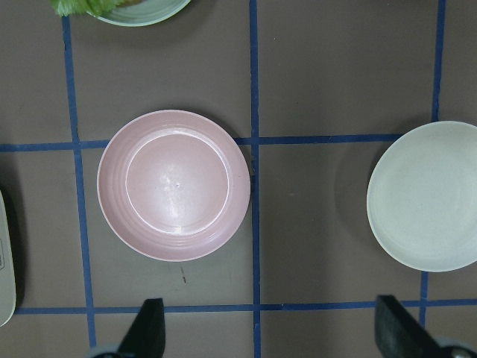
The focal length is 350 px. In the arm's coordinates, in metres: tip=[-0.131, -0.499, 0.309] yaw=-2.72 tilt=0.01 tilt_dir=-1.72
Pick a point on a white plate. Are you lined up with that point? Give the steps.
White plate: pixel (422, 183)
Going straight down, the gripper lands at: (249, 198)
Error right in the picture ≈ 0.237 m
Error up in the picture ≈ 0.016 m
Picture right, in the arm's axes = (cos(yaw), sin(yaw)) = (cos(-2.72), sin(-2.72)) = (-0.912, -0.409)
Picture up, in the arm's axes = (-sin(yaw), cos(yaw)) = (0.409, -0.912)
Move = error right * picture right + error up * picture up = 0.237 * (-0.912, -0.409) + 0.016 * (0.409, -0.912) = (-0.210, -0.112) m
Target = tip + move = (-0.131, -0.499) + (-0.210, -0.112) = (-0.341, -0.611) m
Distance to move = sqrt((-0.210)^2 + (-0.112)^2) = 0.238 m
Lined up (within 0.02 m)? 0.238 >= 0.02, so no
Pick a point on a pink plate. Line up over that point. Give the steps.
Pink plate: pixel (174, 179)
Going straight down, the gripper lands at: (249, 198)
Error right in the picture ≈ -0.104 m
Error up in the picture ≈ 0.028 m
Picture right, in the arm's axes = (cos(yaw), sin(yaw)) = (cos(-2.72), sin(-2.72)) = (-0.912, -0.409)
Picture up, in the arm's axes = (-sin(yaw), cos(yaw)) = (0.409, -0.912)
Move = error right * picture right + error up * picture up = -0.104 * (-0.912, -0.409) + 0.028 * (0.409, -0.912) = (0.106, 0.017) m
Target = tip + move = (-0.131, -0.499) + (0.106, 0.017) = (-0.025, -0.482) m
Distance to move = sqrt(0.106^2 + 0.017^2) = 0.107 m
Lined up already (within 0.02 m)? 0.107 >= 0.02, so no
